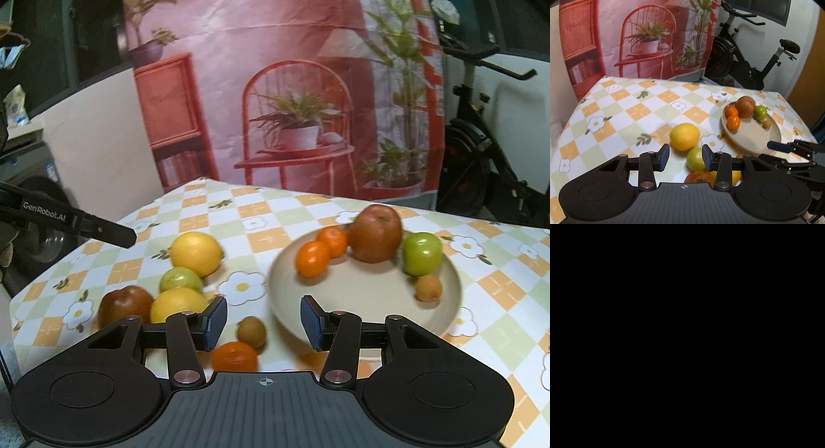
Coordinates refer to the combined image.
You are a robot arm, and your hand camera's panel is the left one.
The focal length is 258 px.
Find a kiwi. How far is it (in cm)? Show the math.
Location: (251, 331)
Edges: (238, 323), (266, 340)
Span in the image = sqrt((266 - 238)**2 + (340 - 323)**2) = 33 px
Physical span ~ 2.7 cm
Depth = focal length * physical span / span in the image = 258 * 2.7 / 33 = 21.1 cm
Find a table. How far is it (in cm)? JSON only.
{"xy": [310, 206], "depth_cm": 43.4}
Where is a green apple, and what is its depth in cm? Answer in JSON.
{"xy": [422, 253], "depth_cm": 21.8}
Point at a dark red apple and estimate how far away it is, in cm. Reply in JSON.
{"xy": [125, 305], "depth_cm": 20.0}
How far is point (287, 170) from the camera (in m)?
0.923
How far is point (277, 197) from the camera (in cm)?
48.6
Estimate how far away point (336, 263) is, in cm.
28.3
